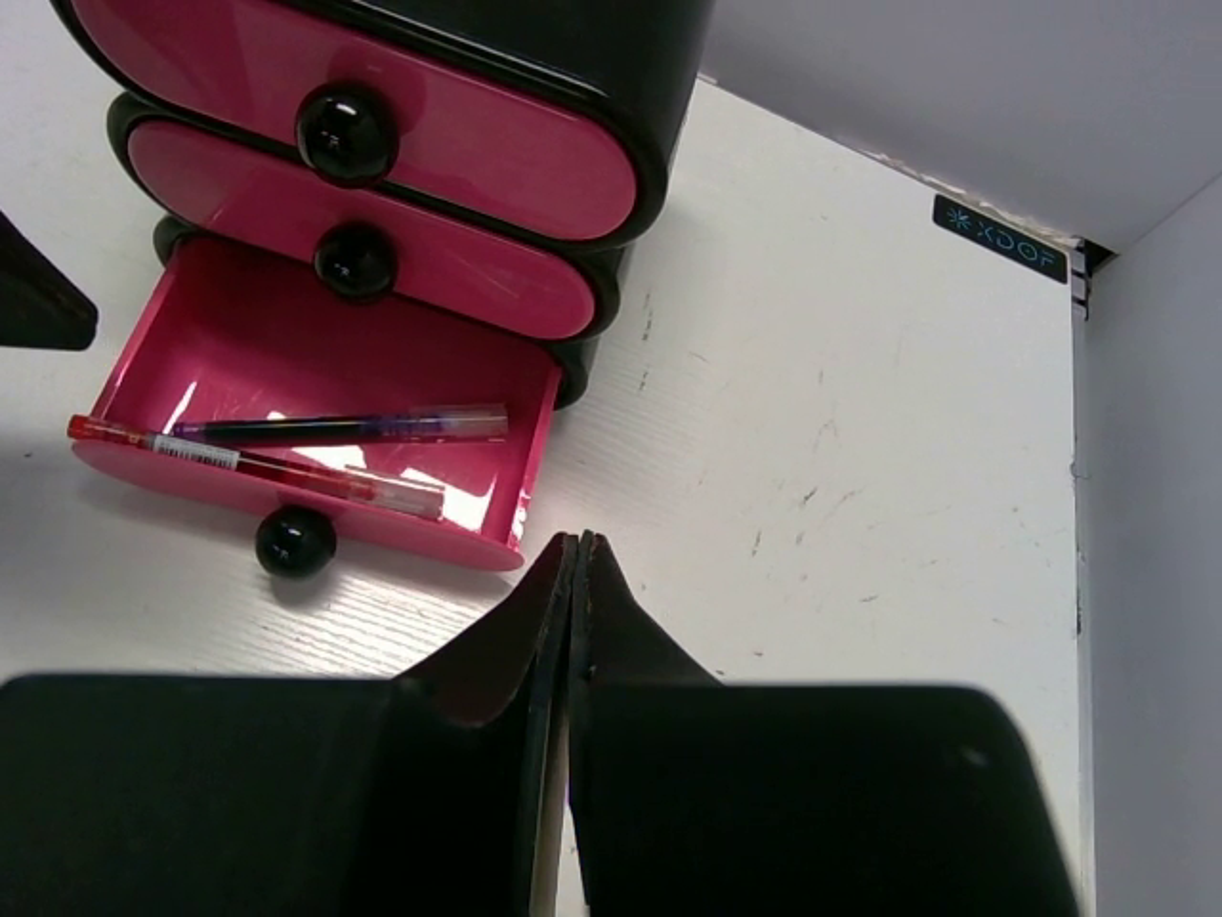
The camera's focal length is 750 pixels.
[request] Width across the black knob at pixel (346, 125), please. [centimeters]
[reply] 2.9 centimetres
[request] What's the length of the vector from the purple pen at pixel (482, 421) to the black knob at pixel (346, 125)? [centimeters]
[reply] 15.1 centimetres
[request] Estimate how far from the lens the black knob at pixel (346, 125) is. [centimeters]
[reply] 21.9 centimetres
